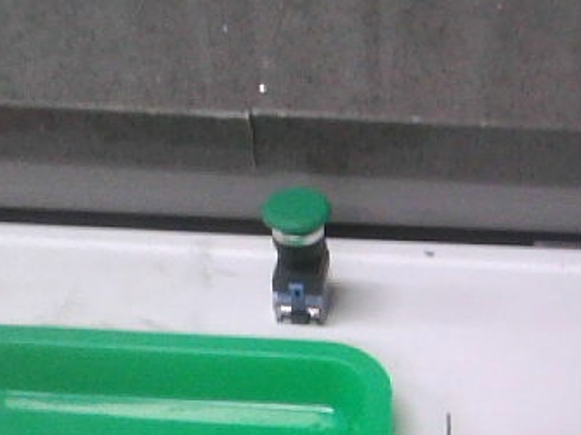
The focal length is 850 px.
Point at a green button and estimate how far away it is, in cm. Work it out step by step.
Pixel: (297, 212)
Endpoints: (262, 211), (330, 211)
Span in the image = 330 − 262 = 68 px
True span ≈ 3.7 cm
Distance = focal length × true span / span in the image = 850 × 3.7 / 68 = 46.2 cm
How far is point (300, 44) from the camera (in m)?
0.56
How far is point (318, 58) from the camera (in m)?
0.54
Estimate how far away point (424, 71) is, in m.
0.53
